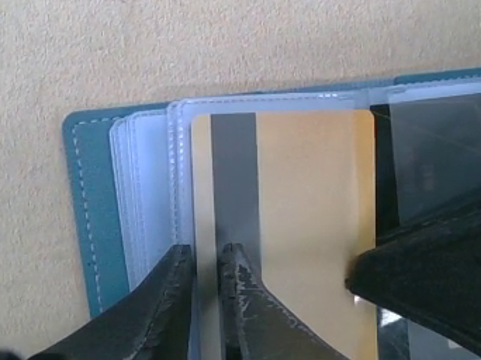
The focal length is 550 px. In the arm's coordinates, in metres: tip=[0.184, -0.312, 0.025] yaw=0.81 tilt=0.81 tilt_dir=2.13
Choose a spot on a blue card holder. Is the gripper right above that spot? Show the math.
Blue card holder: pixel (93, 217)
Spot straight below the gripper: (204, 253)
Offset right in the picture ≈ -0.030 m
Offset up in the picture ≈ 0.010 m
Picture right, in the arm's axes = (cos(yaw), sin(yaw)) = (cos(0.81), sin(0.81)) = (0.689, 0.724)
Picture up, in the arm's axes = (-sin(yaw), cos(yaw)) = (-0.724, 0.689)
Move = offset right · picture right + offset up · picture up = -0.030 · (0.689, 0.724) + 0.010 · (-0.724, 0.689) = (-0.028, -0.015) m
Target = tip + move = (0.184, -0.312) + (-0.028, -0.015) = (0.156, -0.327) m
Length of the move = √((-0.028)² + (-0.015)²) = 0.032 m
Lined up (within 0.02 m)? 0.032 ≥ 0.02, so no
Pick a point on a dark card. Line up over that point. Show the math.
Dark card: pixel (456, 139)
Spot straight below the gripper: (204, 253)
Offset right in the picture ≈ 0.080 m
Offset up in the picture ≈ 0.032 m
Picture right, in the arm's axes = (cos(yaw), sin(yaw)) = (cos(0.81), sin(0.81)) = (0.689, 0.724)
Picture up, in the arm's axes = (-sin(yaw), cos(yaw)) = (-0.724, 0.689)
Move = offset right · picture right + offset up · picture up = 0.080 · (0.689, 0.724) + 0.032 · (-0.724, 0.689) = (0.032, 0.080) m
Target = tip + move = (0.184, -0.312) + (0.032, 0.080) = (0.216, -0.232) m
Length of the move = √(0.032² + 0.080²) = 0.086 m
Lined up already (within 0.02 m)? 0.086 ≥ 0.02, so no
